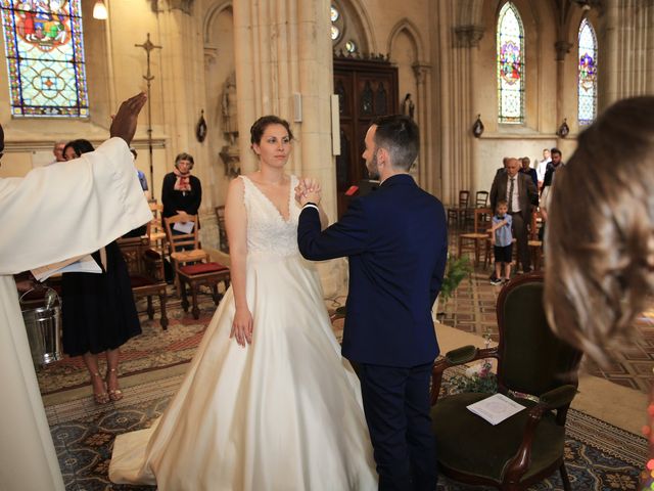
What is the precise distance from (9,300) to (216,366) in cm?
112

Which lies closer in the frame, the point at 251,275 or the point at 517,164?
the point at 251,275

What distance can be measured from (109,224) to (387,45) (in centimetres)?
1323

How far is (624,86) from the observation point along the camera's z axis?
430 inches

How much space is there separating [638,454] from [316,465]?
6.10 ft

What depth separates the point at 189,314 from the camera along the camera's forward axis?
6.72m

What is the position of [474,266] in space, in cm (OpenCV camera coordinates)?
(241, 34, 957)

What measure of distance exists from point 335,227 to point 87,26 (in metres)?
10.0

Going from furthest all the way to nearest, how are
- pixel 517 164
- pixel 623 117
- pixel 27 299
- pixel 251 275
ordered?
pixel 517 164, pixel 27 299, pixel 251 275, pixel 623 117

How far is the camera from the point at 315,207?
258 cm

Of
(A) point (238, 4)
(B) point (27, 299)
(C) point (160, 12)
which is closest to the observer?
(B) point (27, 299)

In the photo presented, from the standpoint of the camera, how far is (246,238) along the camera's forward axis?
307cm

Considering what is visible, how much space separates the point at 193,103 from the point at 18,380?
9.67 meters

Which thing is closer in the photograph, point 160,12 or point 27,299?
point 27,299

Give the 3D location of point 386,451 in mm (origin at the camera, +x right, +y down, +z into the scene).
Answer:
(241, 831, 2363)

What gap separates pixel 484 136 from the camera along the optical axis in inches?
624

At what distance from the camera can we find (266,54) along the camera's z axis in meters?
6.43

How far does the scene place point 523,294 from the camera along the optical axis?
9.25 ft

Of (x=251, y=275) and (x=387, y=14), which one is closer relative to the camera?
(x=251, y=275)

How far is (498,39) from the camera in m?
17.1

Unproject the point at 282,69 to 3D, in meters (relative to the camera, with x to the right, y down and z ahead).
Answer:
(-0.49, -1.94, 6.43)

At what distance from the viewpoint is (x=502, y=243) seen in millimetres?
8062

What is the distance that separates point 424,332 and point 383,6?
1326cm
